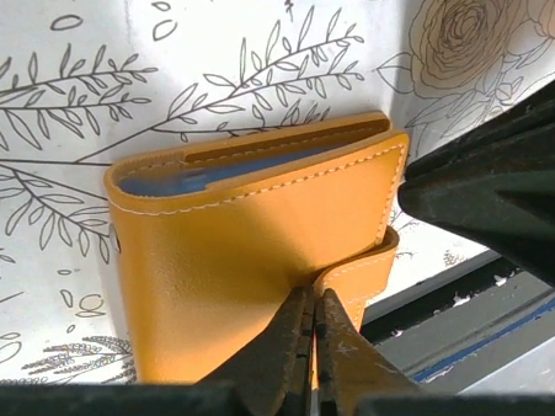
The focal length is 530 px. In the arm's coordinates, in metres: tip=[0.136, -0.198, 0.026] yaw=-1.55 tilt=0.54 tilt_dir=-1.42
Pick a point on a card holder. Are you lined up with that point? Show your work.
Card holder: pixel (250, 214)
Going straight down, the gripper lands at: (280, 254)
Offset right in the image ≈ -0.013 m
Offset up in the image ≈ 0.036 m
Image right, in the arm's axes = (cos(yaw), sin(yaw)) = (cos(-1.55), sin(-1.55)) = (0.021, -1.000)
Image up, in the arm's axes = (-sin(yaw), cos(yaw)) = (1.000, 0.021)
Move = offset right * image right + offset up * image up = -0.013 * (0.021, -1.000) + 0.036 * (1.000, 0.021) = (0.036, 0.014) m
Target = tip + move = (0.136, -0.198) + (0.036, 0.014) = (0.172, -0.184) m
Distance to move = sqrt(0.036^2 + 0.014^2) = 0.039 m
Lined up (within 0.02 m)? 0.039 >= 0.02, so no
